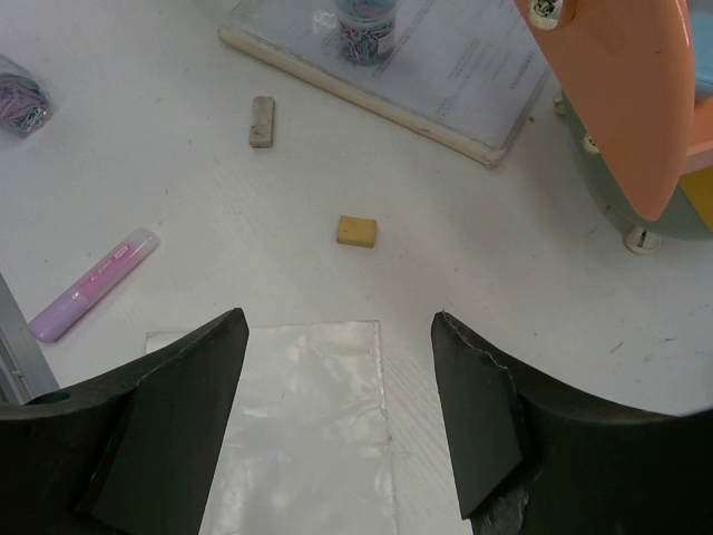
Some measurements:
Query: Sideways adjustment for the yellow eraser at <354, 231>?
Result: 0.3 centimetres right
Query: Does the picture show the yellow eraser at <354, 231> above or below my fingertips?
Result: above
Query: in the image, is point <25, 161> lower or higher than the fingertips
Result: higher
